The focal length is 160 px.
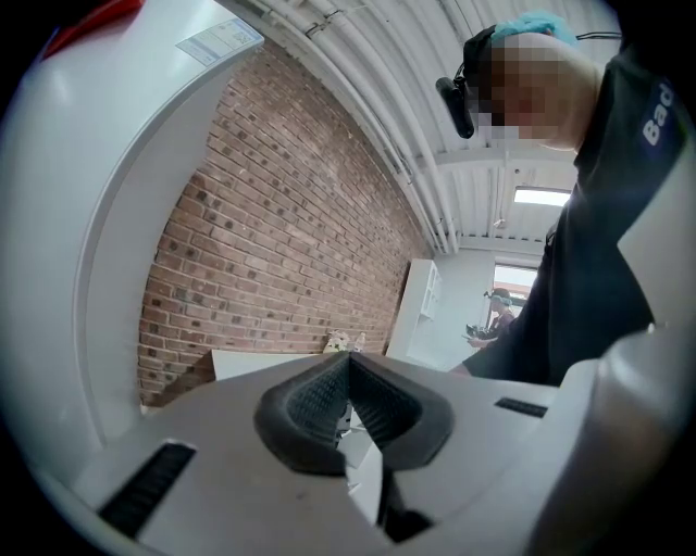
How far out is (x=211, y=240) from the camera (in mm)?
581

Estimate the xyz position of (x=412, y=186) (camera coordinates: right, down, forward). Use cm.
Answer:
(79.8, -113.4, 183.4)

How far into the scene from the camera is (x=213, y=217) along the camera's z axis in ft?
1.877

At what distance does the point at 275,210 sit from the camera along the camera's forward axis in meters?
0.785

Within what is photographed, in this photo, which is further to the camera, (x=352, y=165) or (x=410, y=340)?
(x=410, y=340)

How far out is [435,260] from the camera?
11.394ft

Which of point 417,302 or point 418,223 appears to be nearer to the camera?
point 417,302

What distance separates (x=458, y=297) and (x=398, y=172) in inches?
107.47

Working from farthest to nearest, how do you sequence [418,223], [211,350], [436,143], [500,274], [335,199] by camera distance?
[500,274]
[418,223]
[436,143]
[335,199]
[211,350]

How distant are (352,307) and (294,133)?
133.9 cm

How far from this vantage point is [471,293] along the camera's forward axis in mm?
2948

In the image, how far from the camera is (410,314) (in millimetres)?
2029

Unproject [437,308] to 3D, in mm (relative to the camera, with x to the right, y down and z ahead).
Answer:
(1782, 658, 3037)

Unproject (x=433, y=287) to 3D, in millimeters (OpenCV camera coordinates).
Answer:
(1297, 168, 2361)

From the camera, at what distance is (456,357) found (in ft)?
8.847

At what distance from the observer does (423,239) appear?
274.3 cm

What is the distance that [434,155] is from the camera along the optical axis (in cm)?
161.2

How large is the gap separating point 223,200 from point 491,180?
3107 mm

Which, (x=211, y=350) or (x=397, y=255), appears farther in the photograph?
(x=397, y=255)

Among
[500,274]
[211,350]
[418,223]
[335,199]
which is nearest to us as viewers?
[211,350]

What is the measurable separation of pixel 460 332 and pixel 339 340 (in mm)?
2914

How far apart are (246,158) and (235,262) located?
1.681 ft

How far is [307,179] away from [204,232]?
2.082 feet
